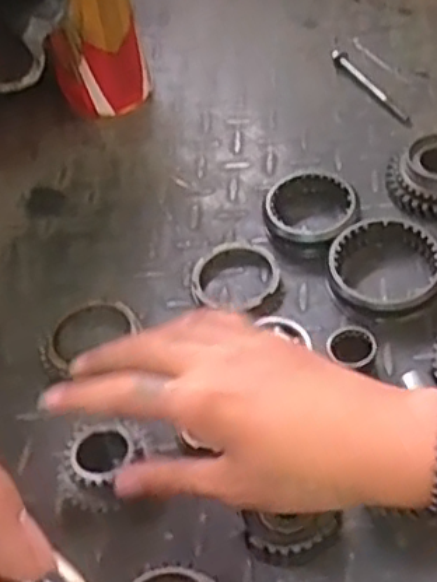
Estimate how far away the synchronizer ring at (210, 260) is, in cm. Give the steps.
Opposite edges: (190, 277), (281, 277)
Real size: about 6.4 cm
Size in the image = 281 - 190 = 91 px
Focal length: about 790 px
Distance = focal length * real size / size in the image = 790 * 6.4 / 91 = 55.6 cm
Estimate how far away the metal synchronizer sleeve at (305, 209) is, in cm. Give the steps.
Opposite edges: (262, 211), (360, 211)
Real size: about 7.2 cm
Size in the image = 360 - 262 = 98 px
Distance = focal length * real size / size in the image = 790 * 7.2 / 98 = 58.0 cm
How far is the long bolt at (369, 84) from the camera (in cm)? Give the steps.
Opposite edges: (333, 50), (408, 126)
Real size: about 9.3 cm
Size in the image = sqrt((408 - 333)^2 + (126 - 50)^2) = 107 px
Distance = focal length * real size / size in the image = 790 * 9.3 / 107 = 68.7 cm
